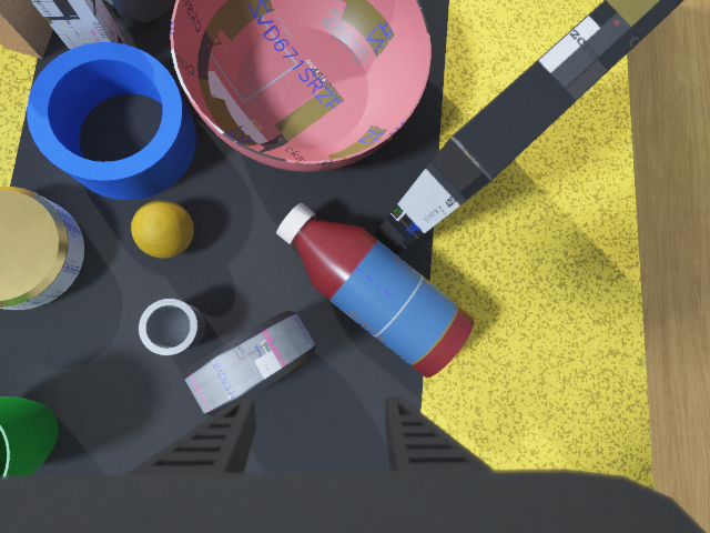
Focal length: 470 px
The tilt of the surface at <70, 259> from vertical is 1°.
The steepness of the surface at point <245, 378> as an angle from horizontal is 5°.
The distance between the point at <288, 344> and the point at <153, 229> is 0.128 metres.
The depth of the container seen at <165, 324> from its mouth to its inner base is 0.032 metres.
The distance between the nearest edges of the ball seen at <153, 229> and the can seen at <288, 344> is 0.079 metres.
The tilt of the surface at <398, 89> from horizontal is 54°.
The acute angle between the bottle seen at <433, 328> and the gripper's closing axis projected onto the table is 39°.
